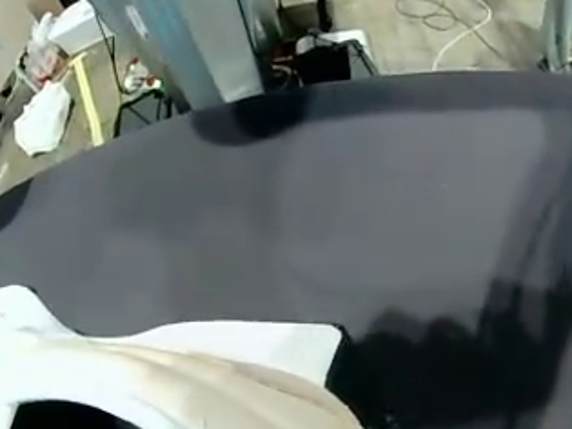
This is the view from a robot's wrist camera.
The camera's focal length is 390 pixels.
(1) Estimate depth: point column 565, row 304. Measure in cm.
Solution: 28.8 cm
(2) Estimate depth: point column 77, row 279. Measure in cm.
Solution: 41.3 cm
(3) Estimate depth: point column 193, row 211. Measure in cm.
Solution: 40.8 cm
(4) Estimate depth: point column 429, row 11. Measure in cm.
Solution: 157.7 cm
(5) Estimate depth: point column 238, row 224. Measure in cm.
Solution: 38.9 cm
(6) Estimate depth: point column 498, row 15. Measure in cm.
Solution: 151.8 cm
